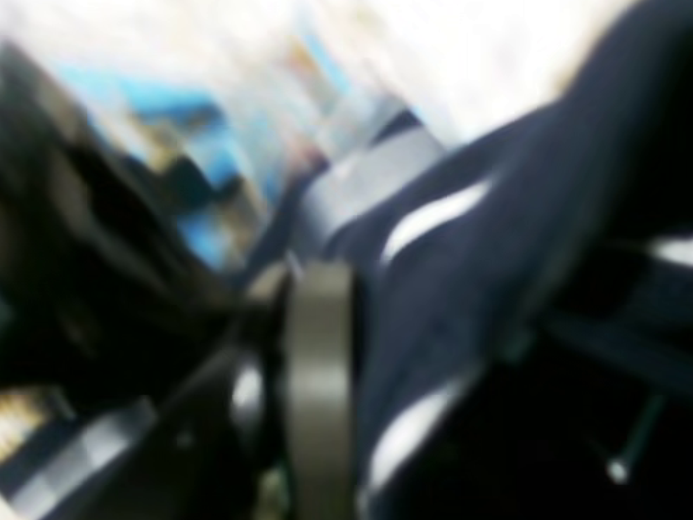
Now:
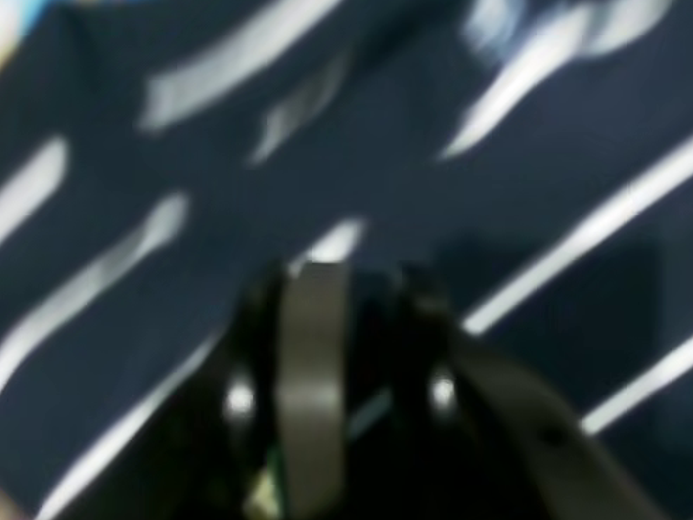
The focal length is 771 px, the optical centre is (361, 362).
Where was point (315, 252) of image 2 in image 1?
hidden
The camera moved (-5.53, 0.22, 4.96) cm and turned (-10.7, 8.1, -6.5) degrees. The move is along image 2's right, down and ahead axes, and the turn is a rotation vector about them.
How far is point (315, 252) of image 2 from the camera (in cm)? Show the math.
In image 1: hidden, so can't triangulate
Estimated depth ≈ 18.2 cm
